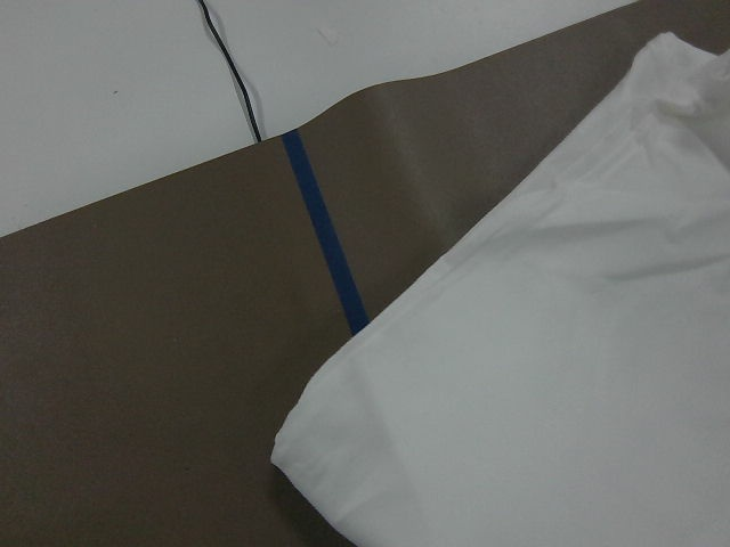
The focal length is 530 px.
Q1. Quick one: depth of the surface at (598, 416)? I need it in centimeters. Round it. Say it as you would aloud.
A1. twenty-four centimetres

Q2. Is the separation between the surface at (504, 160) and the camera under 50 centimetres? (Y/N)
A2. Y

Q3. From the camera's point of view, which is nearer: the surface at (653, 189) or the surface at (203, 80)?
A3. the surface at (653, 189)

